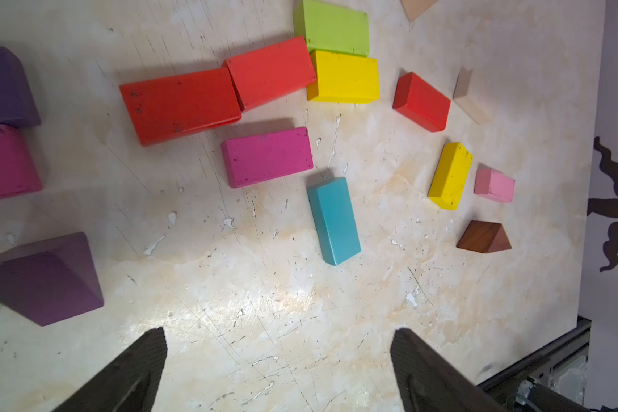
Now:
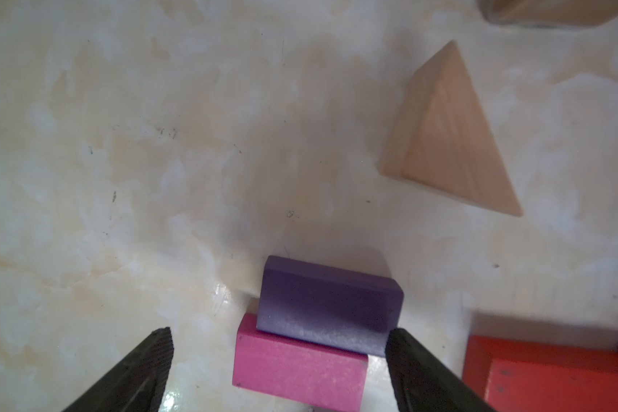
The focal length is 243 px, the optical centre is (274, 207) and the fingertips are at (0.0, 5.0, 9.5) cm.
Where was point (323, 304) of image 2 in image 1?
out of view
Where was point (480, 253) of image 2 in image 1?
[92, 21]
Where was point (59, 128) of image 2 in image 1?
out of view
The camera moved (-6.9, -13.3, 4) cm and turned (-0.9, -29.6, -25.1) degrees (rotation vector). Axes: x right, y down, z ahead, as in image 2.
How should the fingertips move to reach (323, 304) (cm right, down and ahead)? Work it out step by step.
Same point in image 1: out of view, so can't triangulate
Estimated depth ≈ 10.7 cm
Right of the camera ≈ 2.1 cm
Down from the camera ≈ 4.0 cm
Offset = (right, down, depth) - fingertips = (2.1, 4.0, 10.7) - (0.0, 5.0, 9.5) = (2.1, -1.0, 1.2) cm
Between the fingers? no
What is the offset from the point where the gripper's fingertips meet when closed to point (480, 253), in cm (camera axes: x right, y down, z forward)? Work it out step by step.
Same point in image 1: (92, 21)
Lens distortion: small
Corrected for the turn = (92, 21) rotated by (0.9, 29.6, 25.1) degrees = (318, 12)
Parallax in y = 12 - 253 = -241 px
Pixels from centre = 12 - 207 = -195 px
Depth = (focal length * move down - pixels from centre * move ahead) / parallax = (243 * (-13.3) - (-195) * 4) / (-241) = (-3231.9 - (-780)) / (-241) = -2451.9 / (-241) = 10.2 cm
Right of the camera = (x - centre x) * depth / focal length = (480 - 274) * 10.2 / 243 = 8.6 cm
Down from the camera = (y - centre y) * depth / focal length = (253 - 207) * 10.2 / 243 = 1.9 cm
Offset = (right, down, depth) - fingertips = (8.6, 1.9, 10.2) - (0.0, 5.0, 9.5) = (8.6, -3.1, 0.7) cm
Between the fingers? no
